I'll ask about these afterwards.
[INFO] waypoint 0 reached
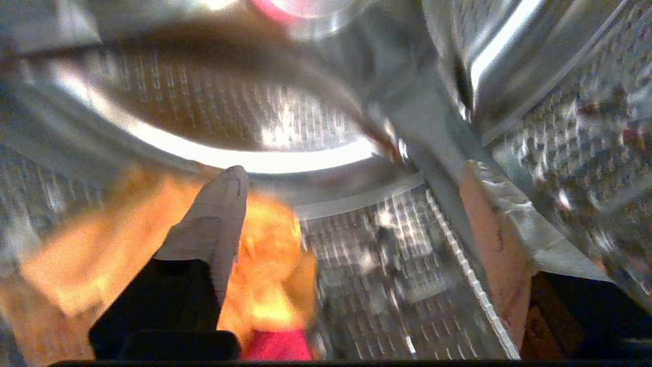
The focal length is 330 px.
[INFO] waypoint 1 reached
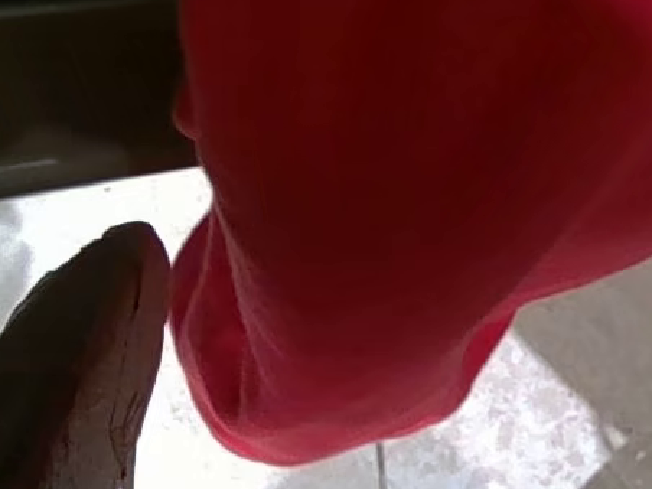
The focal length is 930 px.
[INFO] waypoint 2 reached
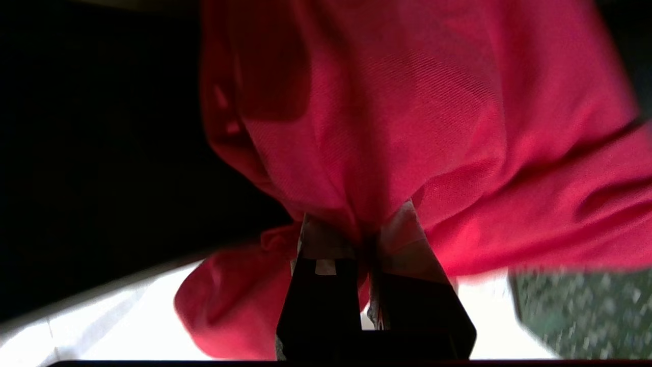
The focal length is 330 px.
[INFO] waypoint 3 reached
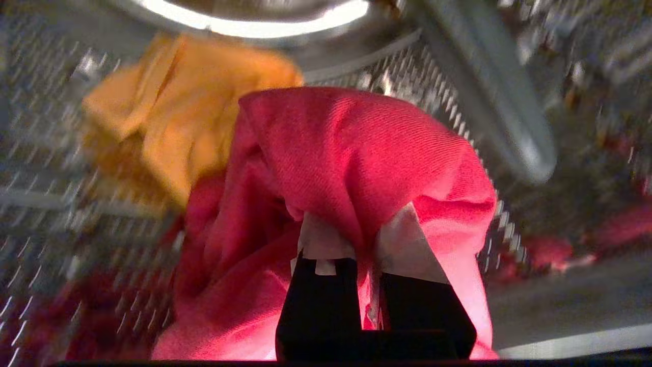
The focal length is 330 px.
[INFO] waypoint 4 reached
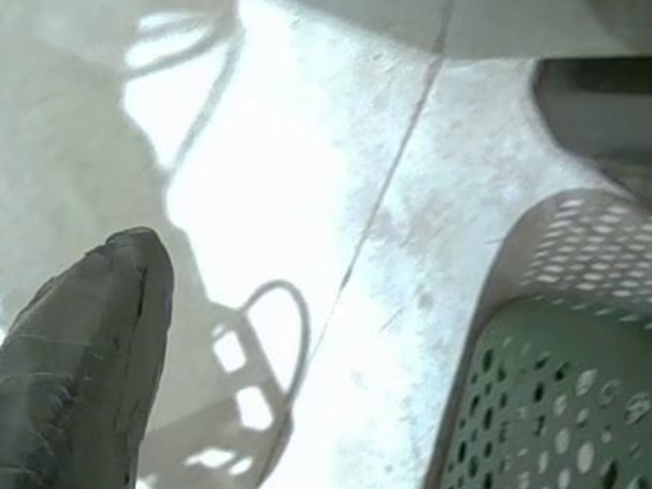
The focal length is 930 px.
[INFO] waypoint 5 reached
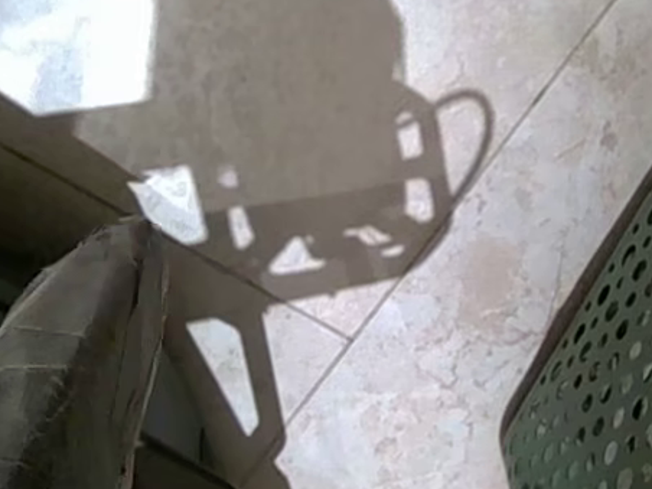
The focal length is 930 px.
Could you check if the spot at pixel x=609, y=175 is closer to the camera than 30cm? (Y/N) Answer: N
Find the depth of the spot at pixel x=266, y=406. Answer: 76cm
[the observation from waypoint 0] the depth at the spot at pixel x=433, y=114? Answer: 36cm
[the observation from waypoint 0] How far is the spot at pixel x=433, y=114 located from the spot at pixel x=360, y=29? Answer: 12cm
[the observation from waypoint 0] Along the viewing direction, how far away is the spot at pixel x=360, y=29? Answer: 35cm
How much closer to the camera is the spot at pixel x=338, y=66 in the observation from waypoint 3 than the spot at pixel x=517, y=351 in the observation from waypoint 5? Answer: 33cm
